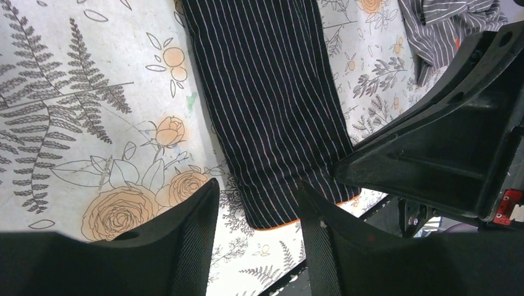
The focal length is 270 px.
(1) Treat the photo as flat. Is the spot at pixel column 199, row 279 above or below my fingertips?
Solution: below
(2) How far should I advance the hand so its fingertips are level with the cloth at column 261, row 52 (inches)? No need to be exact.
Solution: 3
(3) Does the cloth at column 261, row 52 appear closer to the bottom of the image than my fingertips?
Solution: no
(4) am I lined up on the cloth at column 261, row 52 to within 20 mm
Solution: no
